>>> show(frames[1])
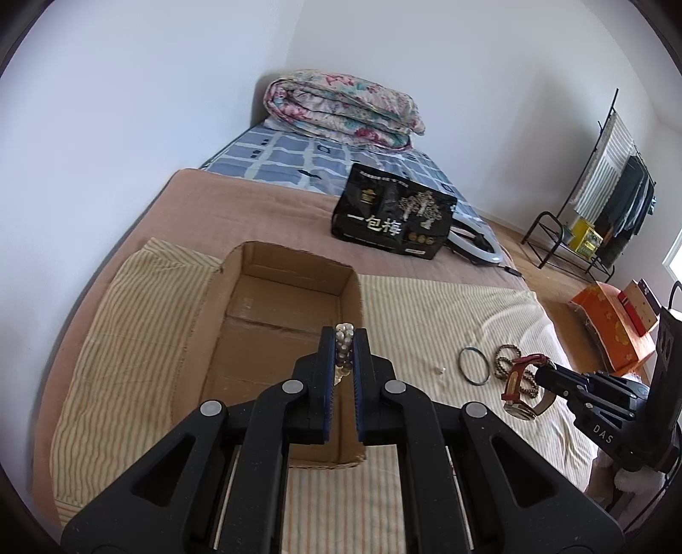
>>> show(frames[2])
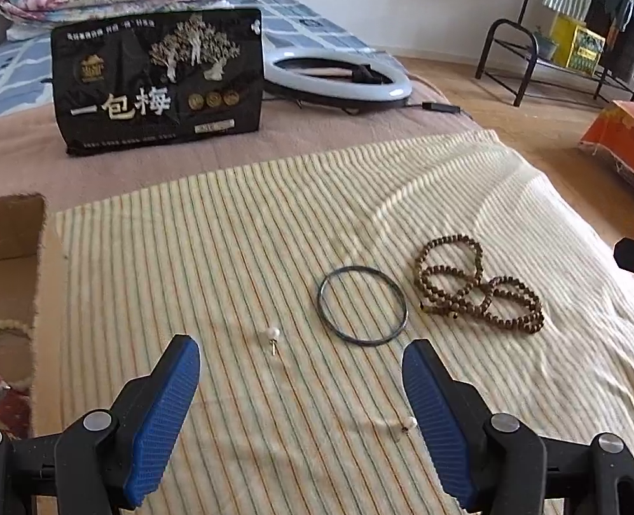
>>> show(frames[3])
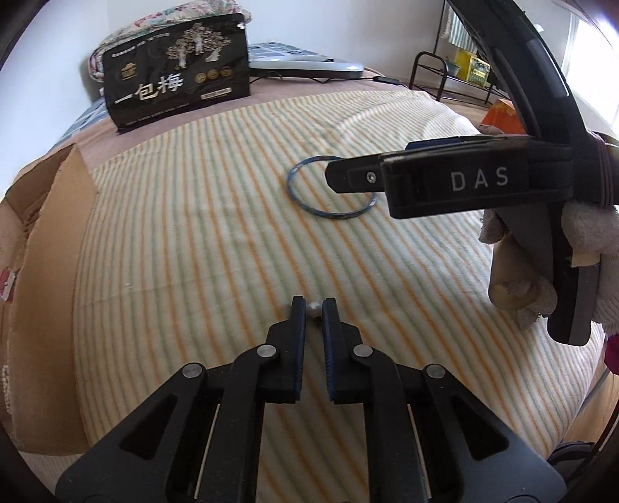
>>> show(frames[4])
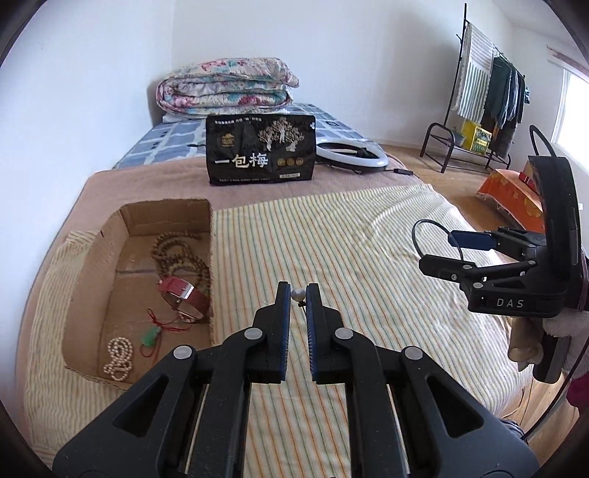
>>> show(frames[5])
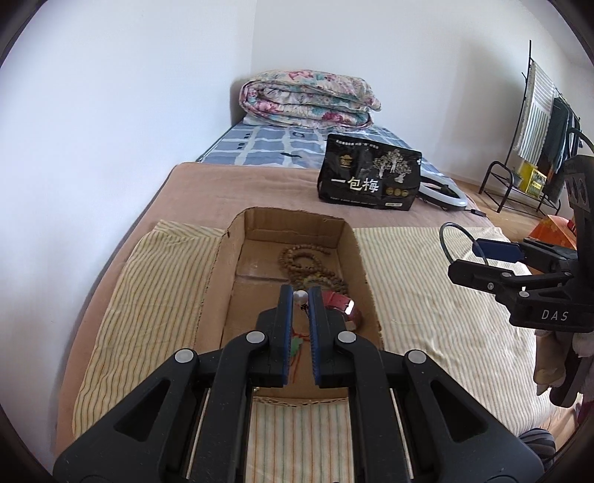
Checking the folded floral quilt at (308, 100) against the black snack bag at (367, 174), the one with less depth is the black snack bag.
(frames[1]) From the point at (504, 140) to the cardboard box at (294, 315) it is 1.984 m.
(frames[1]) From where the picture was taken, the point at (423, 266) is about 0.531 m away.
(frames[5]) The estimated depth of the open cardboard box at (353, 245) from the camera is 0.312 m.
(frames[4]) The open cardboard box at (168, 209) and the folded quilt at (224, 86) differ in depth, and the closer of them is the open cardboard box.
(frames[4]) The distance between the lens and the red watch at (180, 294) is 0.198 m.
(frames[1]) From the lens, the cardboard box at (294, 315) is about 0.342 m away.
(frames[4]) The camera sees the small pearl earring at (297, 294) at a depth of 0.121 m.
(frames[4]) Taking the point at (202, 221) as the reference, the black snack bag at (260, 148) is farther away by 0.119 m.
